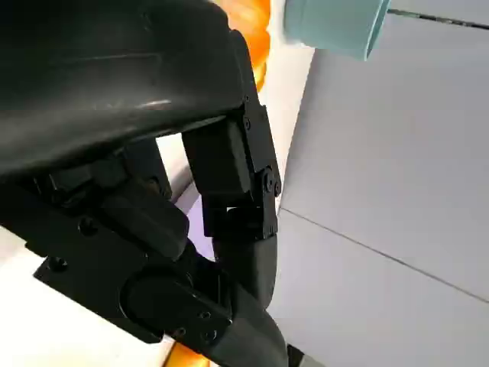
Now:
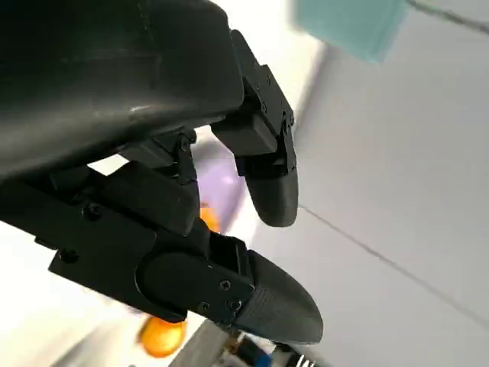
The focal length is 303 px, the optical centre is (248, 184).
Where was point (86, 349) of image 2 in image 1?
out of view
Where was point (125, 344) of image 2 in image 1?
out of view
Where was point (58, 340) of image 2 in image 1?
out of view
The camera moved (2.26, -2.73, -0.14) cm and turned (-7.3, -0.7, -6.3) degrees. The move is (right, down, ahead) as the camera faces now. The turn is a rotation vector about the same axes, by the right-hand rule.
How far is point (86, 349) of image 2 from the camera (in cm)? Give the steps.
Same point in image 1: out of view, so can't triangulate
Estimated depth: about 31.1 cm
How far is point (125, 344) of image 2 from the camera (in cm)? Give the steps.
Same point in image 1: out of view, so can't triangulate
Estimated depth: about 39.9 cm
